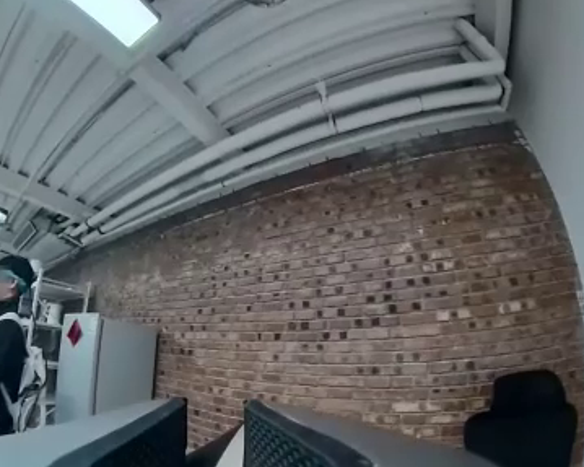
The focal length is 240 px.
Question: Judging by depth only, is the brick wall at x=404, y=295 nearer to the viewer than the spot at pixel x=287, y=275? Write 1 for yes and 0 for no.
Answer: 1

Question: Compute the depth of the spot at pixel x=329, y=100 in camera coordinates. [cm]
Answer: 132 cm

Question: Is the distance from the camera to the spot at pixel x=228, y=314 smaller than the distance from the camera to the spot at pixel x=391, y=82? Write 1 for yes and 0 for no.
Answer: 0

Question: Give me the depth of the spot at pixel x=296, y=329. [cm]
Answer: 135 cm

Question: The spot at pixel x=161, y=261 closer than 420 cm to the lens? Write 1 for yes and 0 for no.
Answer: 1

